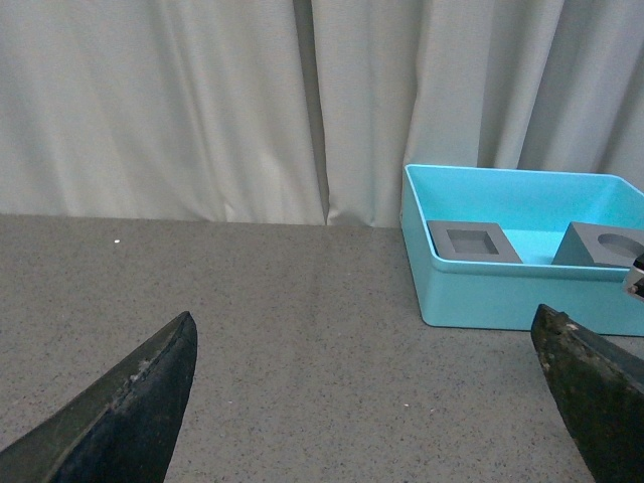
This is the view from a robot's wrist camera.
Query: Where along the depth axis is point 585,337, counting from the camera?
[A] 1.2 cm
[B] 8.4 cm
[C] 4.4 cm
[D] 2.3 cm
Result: B
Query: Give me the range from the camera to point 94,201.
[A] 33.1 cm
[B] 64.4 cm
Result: B
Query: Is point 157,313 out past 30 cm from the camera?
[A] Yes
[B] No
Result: A
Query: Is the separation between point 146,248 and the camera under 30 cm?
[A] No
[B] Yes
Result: A
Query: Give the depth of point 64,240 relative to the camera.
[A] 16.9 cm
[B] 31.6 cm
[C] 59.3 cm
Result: C
